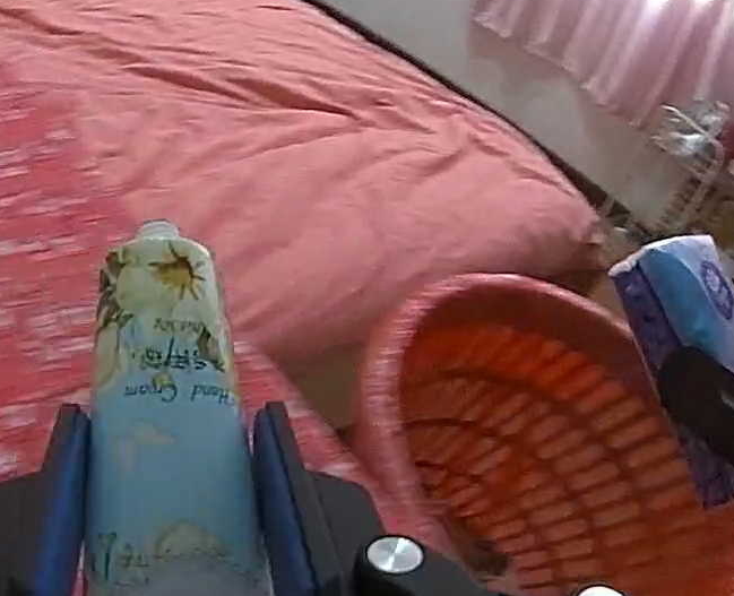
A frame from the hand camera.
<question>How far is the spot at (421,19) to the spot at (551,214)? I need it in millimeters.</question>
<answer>As the crow flies, the spot at (421,19) to the spot at (551,214) is 1831 mm.</answer>
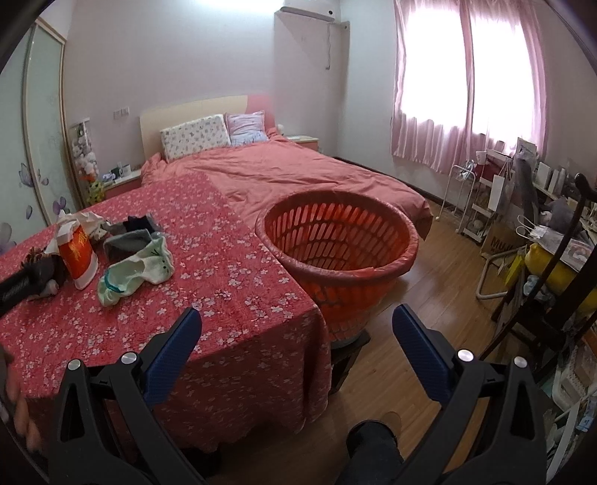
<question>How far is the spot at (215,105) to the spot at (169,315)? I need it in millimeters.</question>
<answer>As the crow flies, the spot at (215,105) to the spot at (169,315) is 2402 mm.</answer>
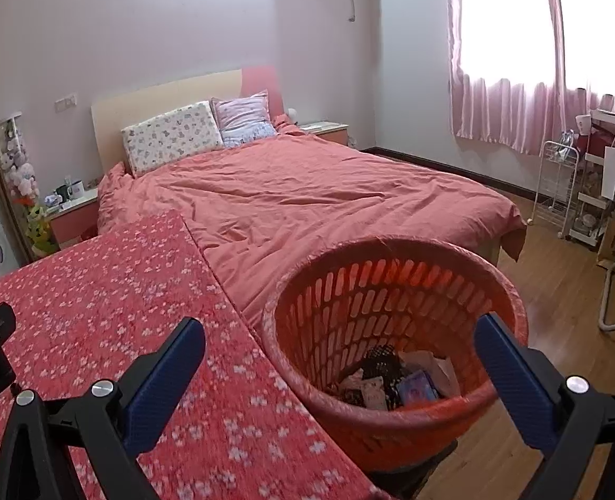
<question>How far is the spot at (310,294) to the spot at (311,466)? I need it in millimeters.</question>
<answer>As the crow flies, the spot at (310,294) to the spot at (311,466) is 240 mm.</answer>
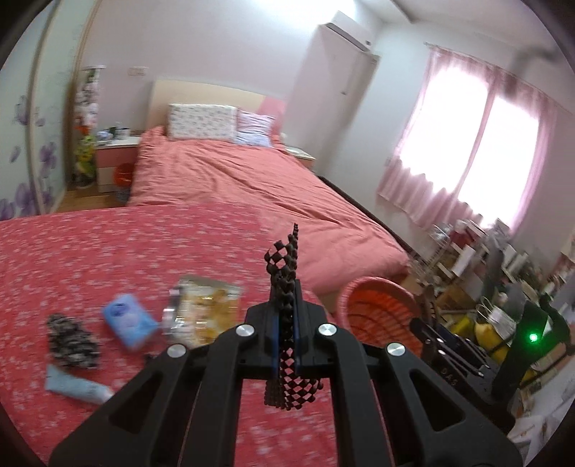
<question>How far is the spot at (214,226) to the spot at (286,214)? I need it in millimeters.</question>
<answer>As the crow flies, the spot at (214,226) to the spot at (286,214) is 704 mm.</answer>
